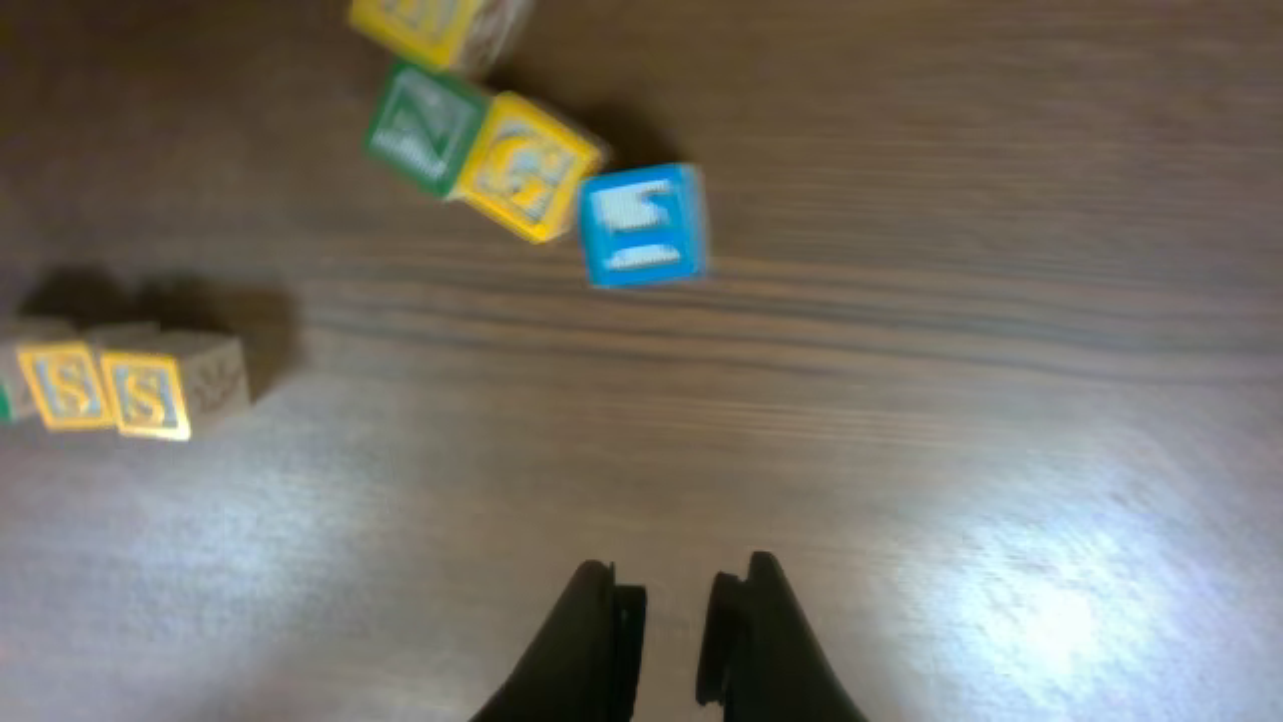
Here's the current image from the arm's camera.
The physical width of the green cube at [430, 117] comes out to 2.8 cm.
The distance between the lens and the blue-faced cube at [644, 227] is 18.1 cm.
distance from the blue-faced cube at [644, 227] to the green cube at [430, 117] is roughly 6.7 cm
